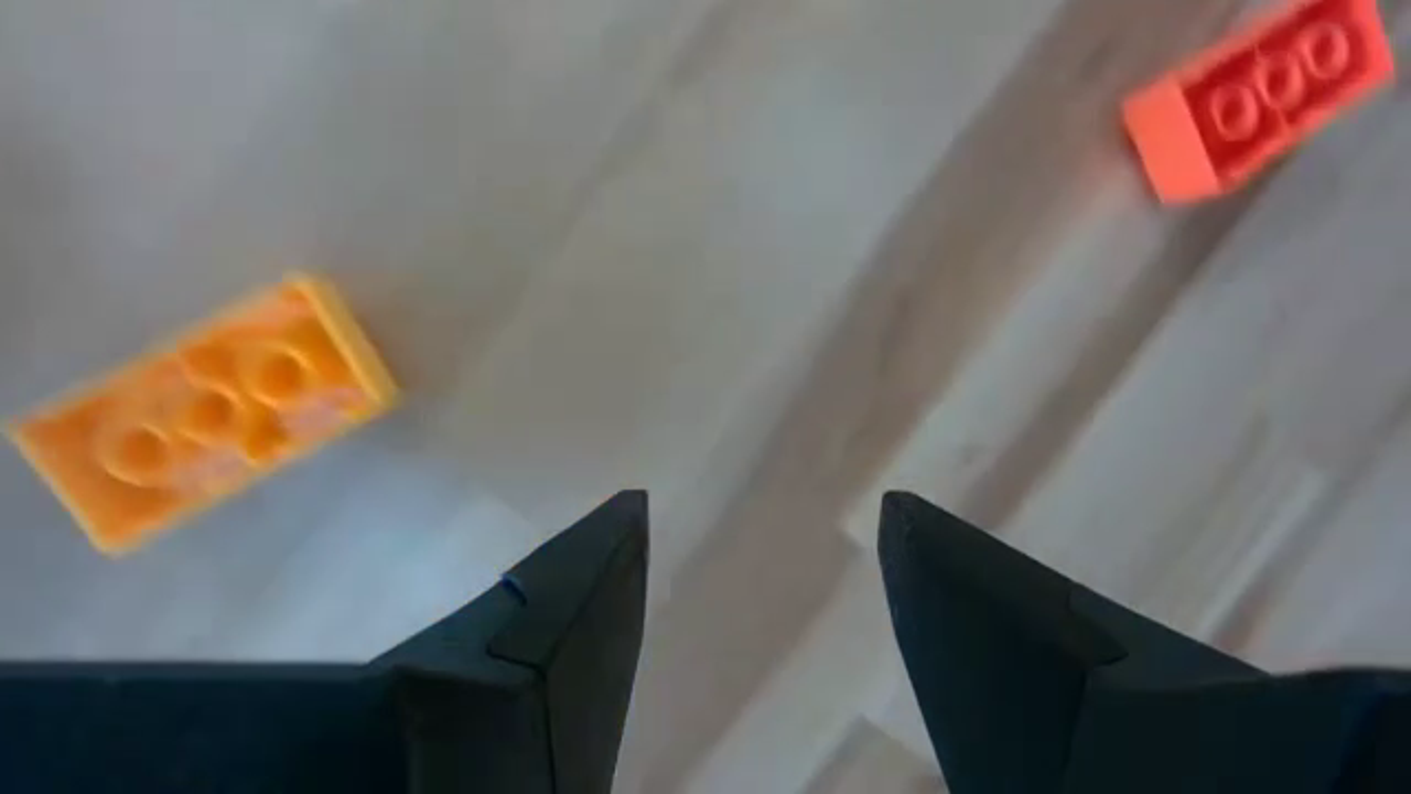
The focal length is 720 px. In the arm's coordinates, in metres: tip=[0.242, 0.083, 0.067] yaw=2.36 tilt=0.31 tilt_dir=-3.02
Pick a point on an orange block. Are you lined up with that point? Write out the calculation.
Orange block: at (228, 404)
Spot straight below the gripper: (689, 441)
Gap right in the picture ~ -0.102 m
Gap up in the picture ~ 0.014 m
Picture right, in the arm's axes = (cos(yaw), sin(yaw)) = (cos(2.36), sin(2.36)) = (-0.710, 0.704)
Picture up, in the arm's axes = (-sin(yaw), cos(yaw)) = (-0.704, -0.710)
Move = gap right * picture right + gap up * picture up = -0.102 * (-0.710, 0.704) + 0.014 * (-0.704, -0.710) = (0.063, -0.082) m
New position = tip + move = (0.242, 0.083) + (0.063, -0.082) = (0.305, 0.001) m
Distance to move = sqrt(0.063**2 + (-0.082)**2) = 0.103 m
Lined up (within 0.02 m)? 0.103 >= 0.02, so no
